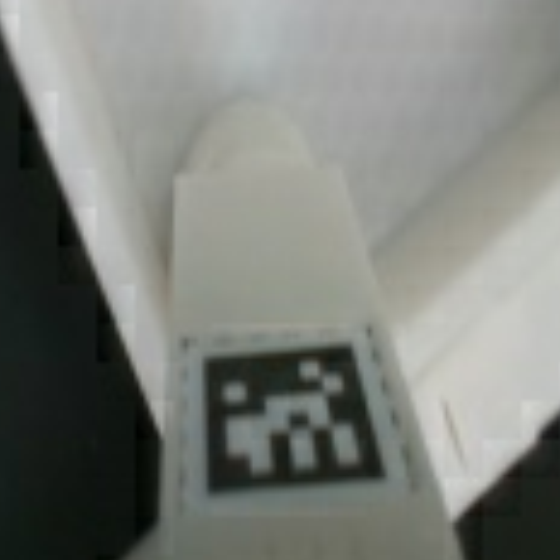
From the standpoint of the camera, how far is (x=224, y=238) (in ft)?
0.360

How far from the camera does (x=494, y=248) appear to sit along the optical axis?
15.8cm

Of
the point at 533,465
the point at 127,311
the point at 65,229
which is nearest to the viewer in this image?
the point at 127,311

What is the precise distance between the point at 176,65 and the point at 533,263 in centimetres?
7.9

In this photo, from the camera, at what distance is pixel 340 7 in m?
0.168

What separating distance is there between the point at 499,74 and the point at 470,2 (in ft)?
0.040

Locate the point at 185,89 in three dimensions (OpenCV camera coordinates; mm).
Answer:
(-21, -24, 166)

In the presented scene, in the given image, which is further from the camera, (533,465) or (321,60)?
(533,465)

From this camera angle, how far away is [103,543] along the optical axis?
0.187 meters

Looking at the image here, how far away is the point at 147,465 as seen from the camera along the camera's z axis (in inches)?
7.27

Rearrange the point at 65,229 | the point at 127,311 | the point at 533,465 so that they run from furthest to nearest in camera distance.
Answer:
the point at 533,465 > the point at 65,229 > the point at 127,311

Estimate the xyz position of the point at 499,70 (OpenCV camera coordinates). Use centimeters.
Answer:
(5.0, -2.7, 17.7)

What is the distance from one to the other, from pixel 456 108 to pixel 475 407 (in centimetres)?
4.0

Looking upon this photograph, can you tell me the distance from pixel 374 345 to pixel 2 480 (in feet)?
0.383

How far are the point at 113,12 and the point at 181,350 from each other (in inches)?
3.10

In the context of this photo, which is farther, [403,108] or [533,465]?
[533,465]

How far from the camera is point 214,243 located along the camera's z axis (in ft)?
0.359

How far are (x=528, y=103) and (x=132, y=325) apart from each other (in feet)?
0.315

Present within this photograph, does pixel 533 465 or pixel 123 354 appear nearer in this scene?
pixel 123 354

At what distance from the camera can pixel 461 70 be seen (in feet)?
0.576

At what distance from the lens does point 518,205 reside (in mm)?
159

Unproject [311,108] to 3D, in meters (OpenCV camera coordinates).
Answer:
(0.007, -0.022, 0.172)

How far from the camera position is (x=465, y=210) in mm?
169
